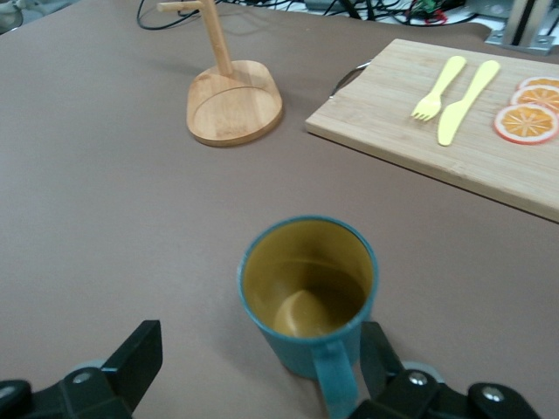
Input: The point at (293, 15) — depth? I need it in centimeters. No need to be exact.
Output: 69 centimeters
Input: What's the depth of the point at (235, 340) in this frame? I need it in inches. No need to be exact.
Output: 11 inches
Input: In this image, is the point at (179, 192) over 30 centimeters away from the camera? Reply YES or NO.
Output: YES
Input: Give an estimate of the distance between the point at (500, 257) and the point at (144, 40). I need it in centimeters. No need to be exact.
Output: 78 centimeters
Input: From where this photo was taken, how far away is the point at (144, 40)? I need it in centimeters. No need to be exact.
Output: 73 centimeters
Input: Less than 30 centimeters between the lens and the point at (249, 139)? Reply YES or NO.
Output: NO
